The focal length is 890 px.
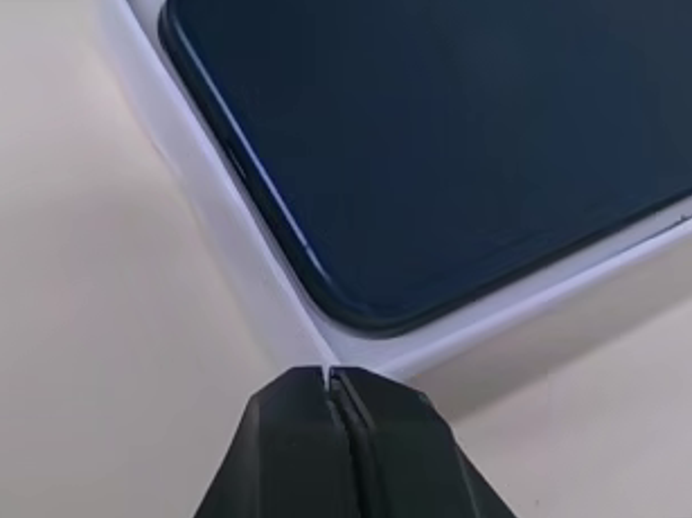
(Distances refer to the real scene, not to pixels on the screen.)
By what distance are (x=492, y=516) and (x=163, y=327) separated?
88 millimetres

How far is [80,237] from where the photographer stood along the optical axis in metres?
0.15

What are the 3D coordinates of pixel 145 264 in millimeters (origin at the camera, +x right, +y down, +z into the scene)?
(-35, 1, 153)

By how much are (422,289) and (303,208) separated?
23 mm

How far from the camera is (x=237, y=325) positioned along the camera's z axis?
152 mm

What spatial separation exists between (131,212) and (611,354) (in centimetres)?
9.3

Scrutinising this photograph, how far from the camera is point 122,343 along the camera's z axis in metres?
0.14

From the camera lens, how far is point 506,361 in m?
0.16

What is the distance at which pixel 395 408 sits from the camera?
8.2 centimetres

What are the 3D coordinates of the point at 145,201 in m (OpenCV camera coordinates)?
(-0.036, -0.010, 0.158)

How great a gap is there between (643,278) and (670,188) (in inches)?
0.76

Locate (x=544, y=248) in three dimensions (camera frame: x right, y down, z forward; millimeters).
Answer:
(33, -1, 157)

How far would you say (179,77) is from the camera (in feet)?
0.51

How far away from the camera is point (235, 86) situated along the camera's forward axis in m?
0.15

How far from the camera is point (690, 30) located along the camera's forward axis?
196 millimetres

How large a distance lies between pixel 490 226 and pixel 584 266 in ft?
0.07

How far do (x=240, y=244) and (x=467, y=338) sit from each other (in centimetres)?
4.1

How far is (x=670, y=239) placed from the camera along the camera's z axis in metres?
0.17
